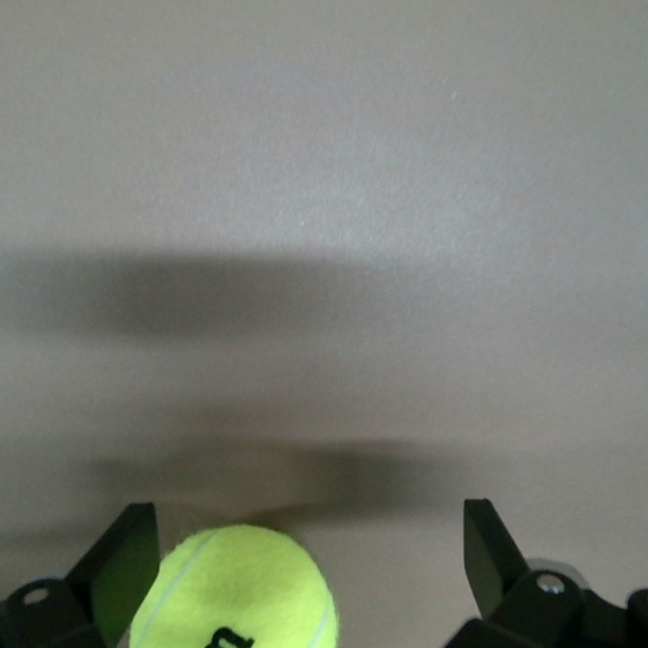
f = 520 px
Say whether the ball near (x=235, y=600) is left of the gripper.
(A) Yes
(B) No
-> A
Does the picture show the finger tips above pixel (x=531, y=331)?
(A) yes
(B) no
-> B
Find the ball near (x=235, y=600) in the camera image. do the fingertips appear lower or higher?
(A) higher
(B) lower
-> A
